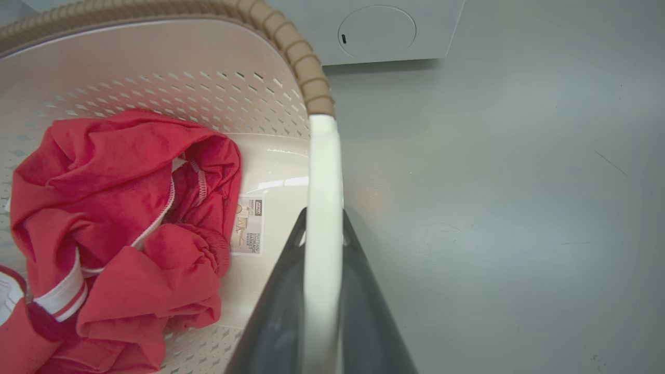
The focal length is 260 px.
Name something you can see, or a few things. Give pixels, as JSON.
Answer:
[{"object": "small label", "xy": [249, 224]}]

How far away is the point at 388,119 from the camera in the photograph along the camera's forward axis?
218mm
